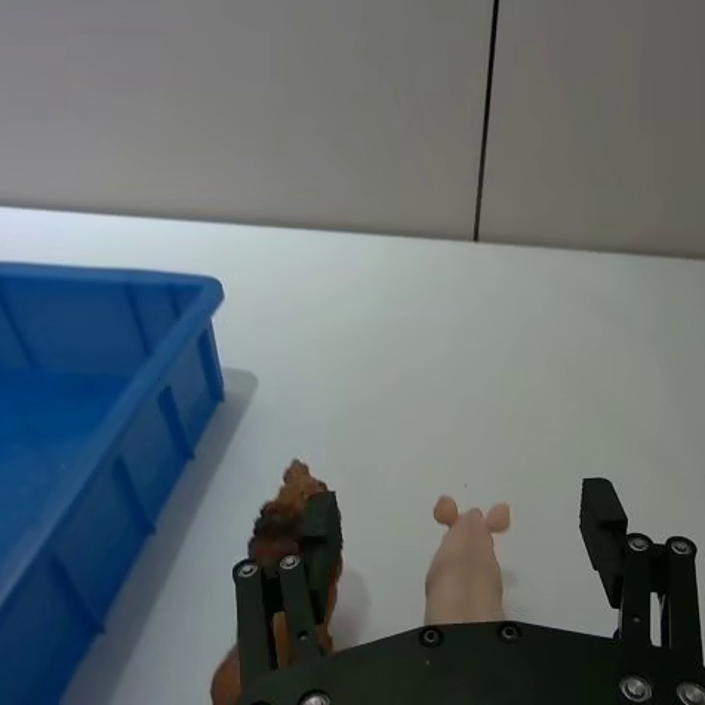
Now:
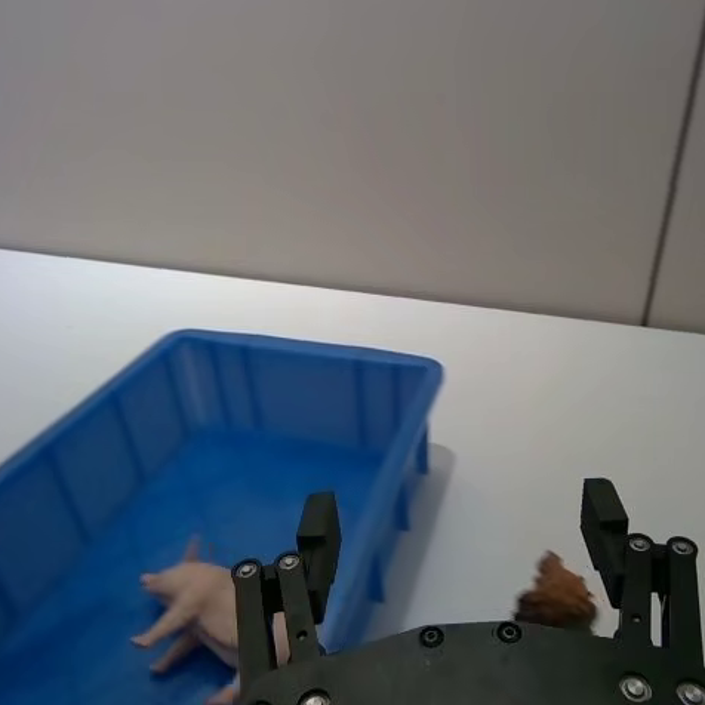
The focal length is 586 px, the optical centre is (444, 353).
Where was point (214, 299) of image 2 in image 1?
out of view
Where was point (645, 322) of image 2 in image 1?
[475, 236]
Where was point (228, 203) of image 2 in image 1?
[3, 119]
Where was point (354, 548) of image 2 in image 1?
[78, 477]
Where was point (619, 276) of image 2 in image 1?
[445, 191]
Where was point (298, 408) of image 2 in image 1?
[72, 341]
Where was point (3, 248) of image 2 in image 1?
out of view
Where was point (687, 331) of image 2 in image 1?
[516, 245]
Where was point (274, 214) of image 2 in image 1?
[62, 131]
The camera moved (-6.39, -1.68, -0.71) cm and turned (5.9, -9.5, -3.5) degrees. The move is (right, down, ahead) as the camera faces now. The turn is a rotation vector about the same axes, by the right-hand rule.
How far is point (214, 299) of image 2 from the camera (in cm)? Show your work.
In image 1: out of view, so can't triangulate
Estimated depth ≈ 55.8 cm
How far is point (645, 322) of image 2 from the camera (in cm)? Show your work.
In image 1: (475, 236)
Lens distortion: small
Without the rotation = (475, 236) rotated by (-5.9, 9.5, 3.5) degrees = (578, 301)
Parallax in x = 578 - 645 = -67 px
Pixels from centre = 578 - 444 = 134 px
Depth = (focal length · move right - pixels from centre · move ahead) / parallax = (586 · (-6.39) - 134 · (-0.71)) / (-67) = (-3744.54 - (-95.14)) / (-67) = -3649.4 / (-67) = 54.5 cm
